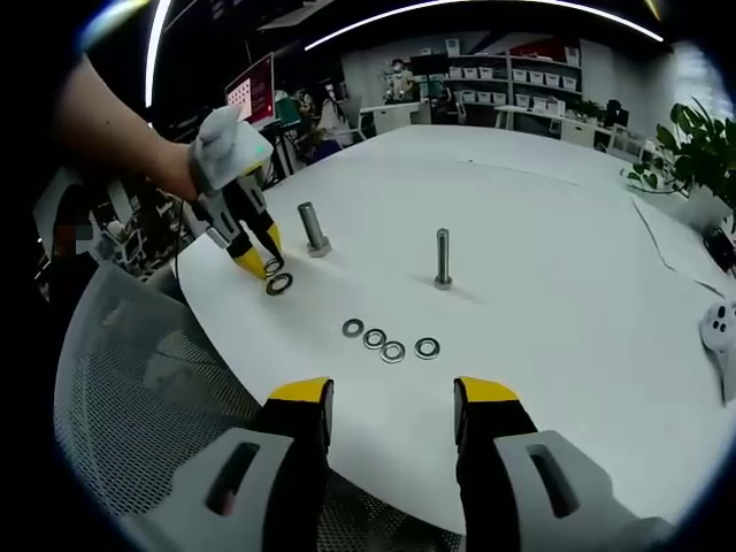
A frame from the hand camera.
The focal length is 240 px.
Okay, how far behind the point at x=359, y=458 does the point at x=212, y=327 sit?
roughly 111 mm
Which is nearer in depth, the point at x=355, y=169 or the point at x=556, y=345?
the point at x=556, y=345
When you look at this picture and think about how far things are from the camera, which would you say is nearer, the point at x=239, y=382 or the point at x=439, y=447?
the point at x=439, y=447
depth from camera for the point at x=286, y=338
roughly 213 mm
